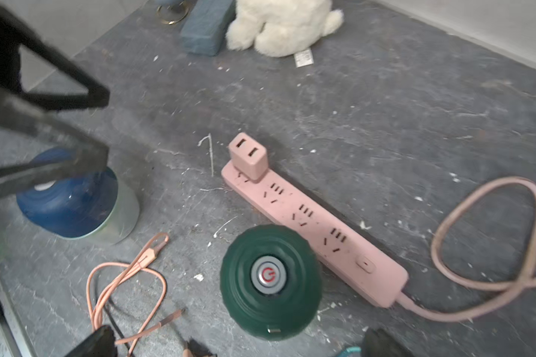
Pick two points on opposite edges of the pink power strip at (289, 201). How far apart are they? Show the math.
True span ≈ 21.9 cm
Opposite edges: (230, 152), (399, 293)
Span in the image = sqrt((399 - 230)^2 + (293 - 152)^2) = 220 px
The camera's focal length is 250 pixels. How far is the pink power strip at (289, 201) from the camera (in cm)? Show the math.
Depth = focal length * true span / span in the image = 250 * 21.9 / 220 = 24.9 cm
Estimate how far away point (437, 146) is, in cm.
32.7
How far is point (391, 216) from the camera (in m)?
0.302
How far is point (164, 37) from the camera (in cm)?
47.2
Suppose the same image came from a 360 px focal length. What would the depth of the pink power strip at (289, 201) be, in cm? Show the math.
Depth = focal length * true span / span in the image = 360 * 21.9 / 220 = 35.8 cm
